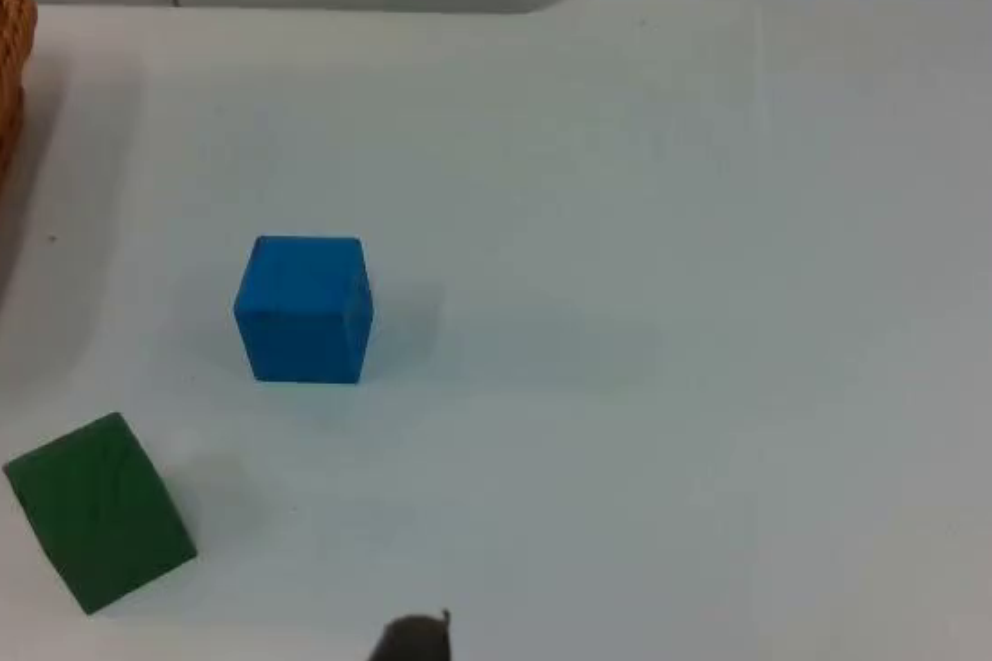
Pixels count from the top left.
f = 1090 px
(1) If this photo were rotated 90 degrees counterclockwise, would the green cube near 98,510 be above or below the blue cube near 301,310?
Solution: below
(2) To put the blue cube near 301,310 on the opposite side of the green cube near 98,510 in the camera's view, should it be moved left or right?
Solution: left
